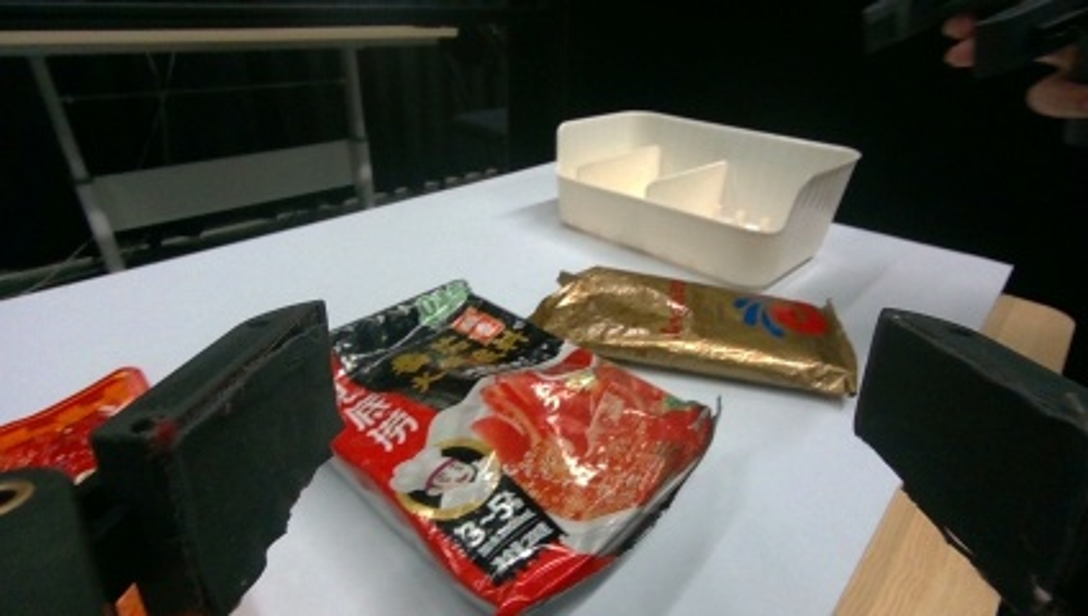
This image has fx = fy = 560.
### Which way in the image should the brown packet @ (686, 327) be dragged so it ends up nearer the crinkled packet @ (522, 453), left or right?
Left

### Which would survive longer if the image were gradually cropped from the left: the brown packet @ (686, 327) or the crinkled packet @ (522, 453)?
The brown packet

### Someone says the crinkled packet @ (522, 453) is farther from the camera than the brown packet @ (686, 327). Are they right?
No

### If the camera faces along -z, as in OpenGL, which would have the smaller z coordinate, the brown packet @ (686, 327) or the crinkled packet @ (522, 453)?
The brown packet

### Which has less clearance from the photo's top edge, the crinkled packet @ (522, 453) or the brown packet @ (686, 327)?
The brown packet

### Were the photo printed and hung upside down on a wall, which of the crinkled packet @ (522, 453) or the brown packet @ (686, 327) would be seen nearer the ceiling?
The crinkled packet

